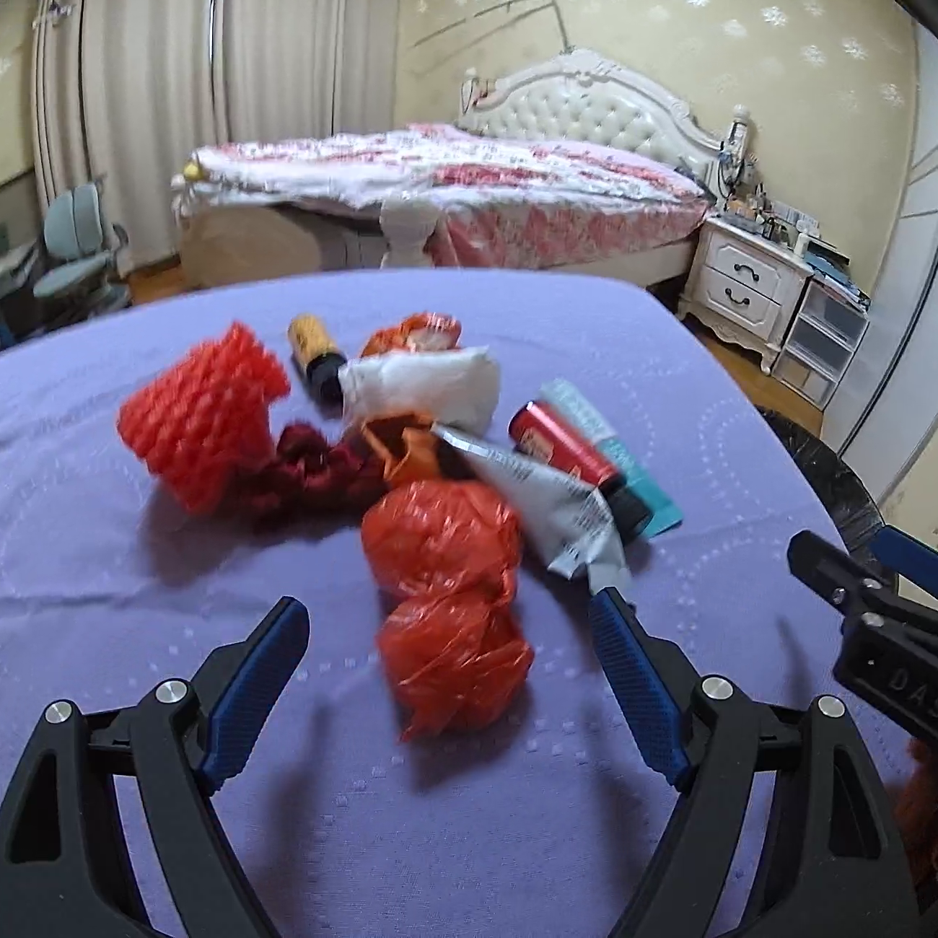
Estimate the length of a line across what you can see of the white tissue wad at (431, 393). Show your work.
Physical size ≈ 6.2 cm
Endpoints: (344, 398), (499, 390)
Apparent size = √((499 − 344)² + (398 − 390)²) = 155 px
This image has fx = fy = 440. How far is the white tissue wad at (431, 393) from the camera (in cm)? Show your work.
Depth = focal length × physical size / apparent size = 440 × 6.2 / 155 = 17.6 cm
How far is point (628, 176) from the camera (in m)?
1.331
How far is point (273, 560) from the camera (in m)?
0.151
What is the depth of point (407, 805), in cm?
9.8
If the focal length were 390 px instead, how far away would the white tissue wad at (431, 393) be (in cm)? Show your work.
Depth = focal length × physical size / apparent size = 390 × 6.2 / 155 = 15.6 cm
